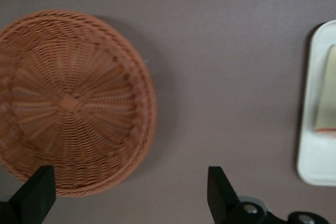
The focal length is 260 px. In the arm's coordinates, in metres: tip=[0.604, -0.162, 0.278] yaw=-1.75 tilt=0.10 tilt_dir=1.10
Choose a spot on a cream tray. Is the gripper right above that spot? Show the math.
Cream tray: at (325, 163)
Where the gripper would land: (160, 95)
Error right in the picture ≈ 0.272 m
Error up in the picture ≈ -0.114 m
Picture right, in the arm's axes = (cos(yaw), sin(yaw)) = (cos(-1.75), sin(-1.75)) = (-0.178, -0.984)
Picture up, in the arm's axes = (-sin(yaw), cos(yaw)) = (0.984, -0.178)
Move = error right × picture right + error up × picture up = 0.272 × (-0.178, -0.984) + (-0.114) × (0.984, -0.178) = (-0.161, -0.247) m
Target = tip + move = (0.604, -0.162) + (-0.161, -0.247) = (0.443, -0.409) m
Length of the move = √((-0.161)² + (-0.247)²) = 0.295 m
Lined up (within 0.02 m)? 0.295 ≥ 0.02, so no
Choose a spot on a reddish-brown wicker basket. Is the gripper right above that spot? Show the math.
Reddish-brown wicker basket: at (63, 100)
Where the gripper would land: (160, 95)
Error right in the picture ≈ -0.162 m
Error up in the picture ≈ -0.006 m
Picture right, in the arm's axes = (cos(yaw), sin(yaw)) = (cos(-1.75), sin(-1.75)) = (-0.178, -0.984)
Picture up, in the arm's axes = (-sin(yaw), cos(yaw)) = (0.984, -0.178)
Move = error right × picture right + error up × picture up = -0.162 × (-0.178, -0.984) + (-0.006) × (0.984, -0.178) = (0.023, 0.160) m
Target = tip + move = (0.604, -0.162) + (0.023, 0.160) = (0.627, -0.002) m
Length of the move = √(0.023² + 0.160²) = 0.162 m
Lined up (within 0.02 m)? 0.162 ≥ 0.02, so no
